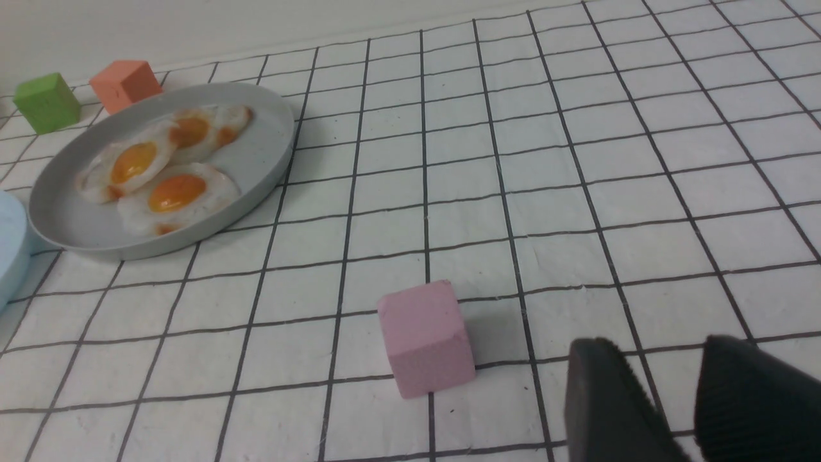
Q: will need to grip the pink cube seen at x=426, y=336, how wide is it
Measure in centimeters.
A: 3.5 cm
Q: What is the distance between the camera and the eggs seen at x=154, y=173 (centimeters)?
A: 40.2 cm
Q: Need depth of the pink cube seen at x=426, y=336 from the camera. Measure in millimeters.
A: 243 mm
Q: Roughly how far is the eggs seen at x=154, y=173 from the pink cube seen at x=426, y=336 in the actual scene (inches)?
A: 10.2 in
